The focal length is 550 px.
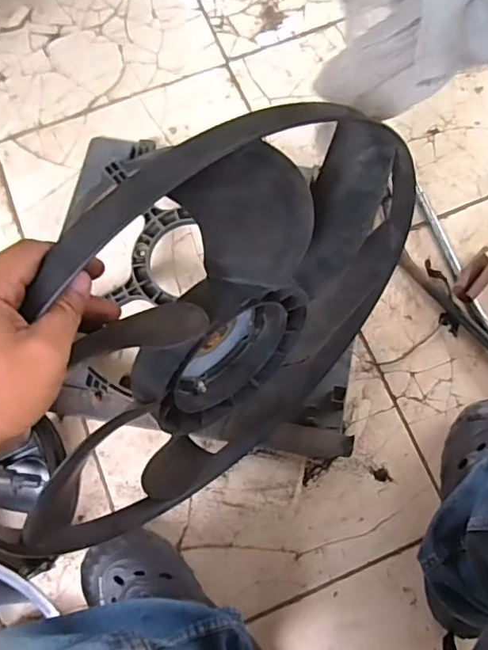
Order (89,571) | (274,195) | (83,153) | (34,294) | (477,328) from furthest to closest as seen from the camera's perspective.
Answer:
(83,153) > (477,328) > (89,571) > (274,195) > (34,294)

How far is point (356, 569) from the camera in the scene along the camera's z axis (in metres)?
0.68

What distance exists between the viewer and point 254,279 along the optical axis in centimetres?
46.0

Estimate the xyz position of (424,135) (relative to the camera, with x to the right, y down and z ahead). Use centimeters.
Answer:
(29.0, -30.2, 86.2)

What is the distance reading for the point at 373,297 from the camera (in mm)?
658

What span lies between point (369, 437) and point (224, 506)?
216mm

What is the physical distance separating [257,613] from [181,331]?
45.1cm

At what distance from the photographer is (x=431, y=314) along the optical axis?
2.529 ft

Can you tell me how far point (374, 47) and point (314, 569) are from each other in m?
0.59

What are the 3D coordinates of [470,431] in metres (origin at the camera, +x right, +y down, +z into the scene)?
(0.295, 0.138, 0.676)

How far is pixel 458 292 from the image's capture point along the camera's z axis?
74.1cm

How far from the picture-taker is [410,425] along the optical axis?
28.72 inches

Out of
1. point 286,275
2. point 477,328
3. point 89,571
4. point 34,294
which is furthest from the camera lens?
point 477,328

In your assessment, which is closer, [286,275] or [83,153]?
[286,275]

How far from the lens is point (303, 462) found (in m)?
0.73

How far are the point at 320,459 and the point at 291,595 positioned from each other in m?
0.17

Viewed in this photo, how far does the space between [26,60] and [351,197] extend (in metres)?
0.72

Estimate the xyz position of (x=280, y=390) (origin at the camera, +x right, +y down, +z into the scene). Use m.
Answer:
(0.049, 0.085, 0.693)

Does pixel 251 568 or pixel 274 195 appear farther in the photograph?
pixel 251 568

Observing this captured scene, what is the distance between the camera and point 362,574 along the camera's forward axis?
676 millimetres

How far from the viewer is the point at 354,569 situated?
680mm

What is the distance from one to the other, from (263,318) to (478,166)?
1.611 ft

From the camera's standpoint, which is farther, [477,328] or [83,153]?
[83,153]
